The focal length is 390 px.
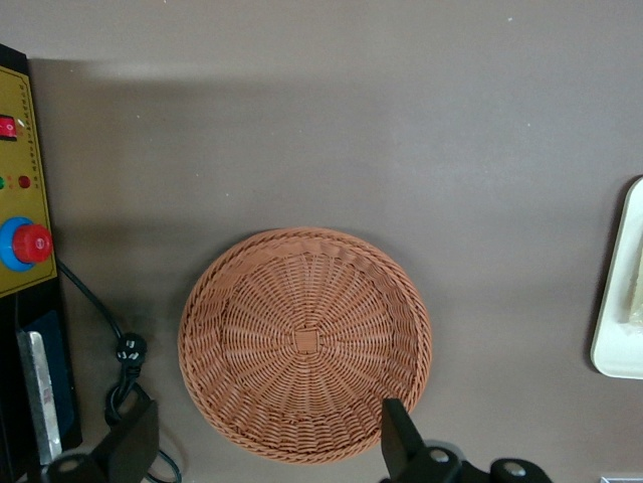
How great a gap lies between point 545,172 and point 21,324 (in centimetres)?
62.0

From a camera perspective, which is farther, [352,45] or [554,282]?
[554,282]

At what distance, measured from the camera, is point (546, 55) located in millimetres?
450

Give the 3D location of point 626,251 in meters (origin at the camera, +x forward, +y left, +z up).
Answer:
(0.488, -0.381, -0.006)

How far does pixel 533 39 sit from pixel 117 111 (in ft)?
1.615

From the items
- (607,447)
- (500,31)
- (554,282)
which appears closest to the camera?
(500,31)

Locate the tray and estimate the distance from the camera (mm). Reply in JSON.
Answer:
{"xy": [615, 333], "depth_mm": 508}

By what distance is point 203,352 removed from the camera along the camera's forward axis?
46.9 cm

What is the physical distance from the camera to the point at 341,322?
0.487 meters

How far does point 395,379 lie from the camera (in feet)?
1.578

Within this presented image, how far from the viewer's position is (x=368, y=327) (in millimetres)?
490

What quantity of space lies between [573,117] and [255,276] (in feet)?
1.398

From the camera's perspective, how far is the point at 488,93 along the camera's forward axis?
1.496ft

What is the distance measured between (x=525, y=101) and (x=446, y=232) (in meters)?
0.179

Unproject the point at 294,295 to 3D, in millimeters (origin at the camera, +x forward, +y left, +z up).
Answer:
(481, 36, -60)

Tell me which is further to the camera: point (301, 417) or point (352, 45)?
point (301, 417)

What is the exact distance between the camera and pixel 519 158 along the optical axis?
0.470m

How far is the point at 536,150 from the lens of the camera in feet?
1.536
